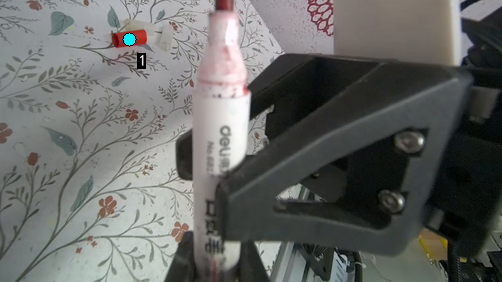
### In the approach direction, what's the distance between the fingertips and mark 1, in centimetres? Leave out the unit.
21.3

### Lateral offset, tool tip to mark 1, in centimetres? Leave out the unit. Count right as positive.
-10.1

